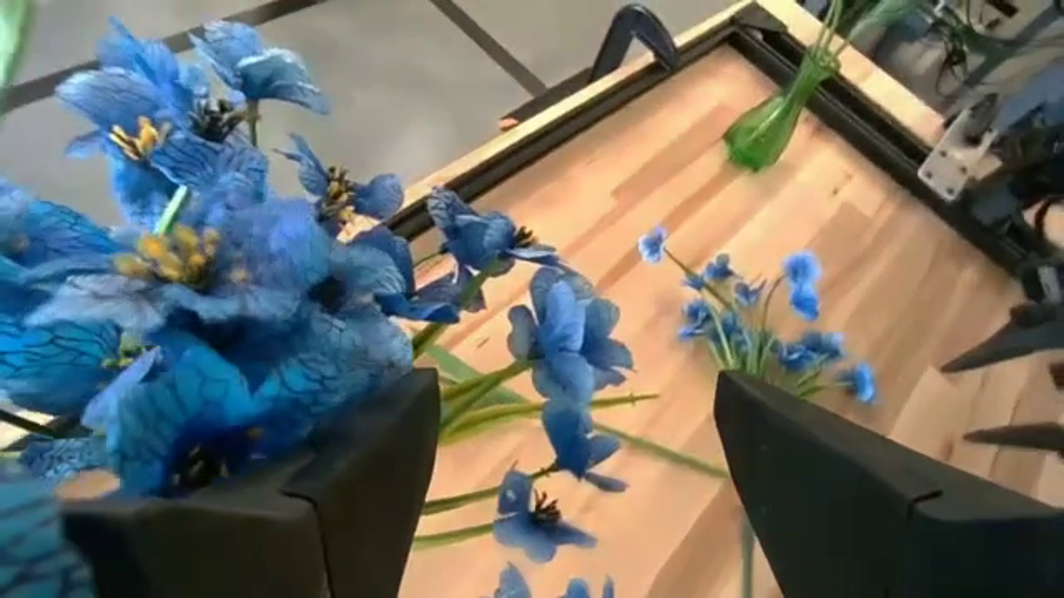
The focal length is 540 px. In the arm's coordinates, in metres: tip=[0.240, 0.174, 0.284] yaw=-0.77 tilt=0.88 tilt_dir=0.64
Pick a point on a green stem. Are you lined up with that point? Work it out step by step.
Green stem: pixel (444, 539)
Spot straight below the gripper: (467, 543)
Offset right in the picture ≈ -0.016 m
Offset up in the picture ≈ 0.002 m
Picture right, in the arm's axes = (cos(yaw), sin(yaw)) = (cos(-0.77), sin(-0.77)) = (0.718, -0.696)
Picture up, in the arm's axes = (-sin(yaw), cos(yaw)) = (0.696, 0.718)
Move = offset right · picture right + offset up · picture up = -0.016 · (0.718, -0.696) + 0.002 · (0.696, 0.718) = (-0.010, 0.013) m
New position = tip + move = (0.240, 0.174) + (-0.010, 0.013) = (0.230, 0.187) m
Distance to move = √((-0.010)² + 0.013²) = 0.016 m
Lined up (within 0.02 m)? 0.016 < 0.02, so yes
